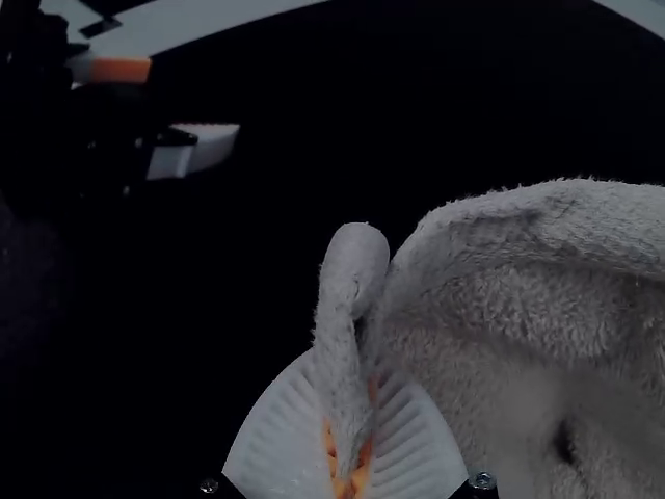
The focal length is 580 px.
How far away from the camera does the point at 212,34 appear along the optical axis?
50.0cm

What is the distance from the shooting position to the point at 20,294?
28.0 cm

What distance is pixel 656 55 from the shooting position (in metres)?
0.54

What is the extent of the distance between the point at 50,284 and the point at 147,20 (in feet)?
1.35

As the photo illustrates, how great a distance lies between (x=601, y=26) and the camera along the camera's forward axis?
22.70 inches

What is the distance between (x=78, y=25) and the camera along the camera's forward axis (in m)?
0.57

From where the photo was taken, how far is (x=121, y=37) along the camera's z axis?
0.54 meters

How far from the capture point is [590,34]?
1.800 ft

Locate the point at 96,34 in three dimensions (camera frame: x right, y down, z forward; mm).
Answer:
(-278, -256, 550)

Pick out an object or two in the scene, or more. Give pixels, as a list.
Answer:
- towel (520, 260)

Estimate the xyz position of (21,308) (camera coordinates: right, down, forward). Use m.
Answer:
(-0.179, 0.027, 0.274)

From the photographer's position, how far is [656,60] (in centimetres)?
52.6
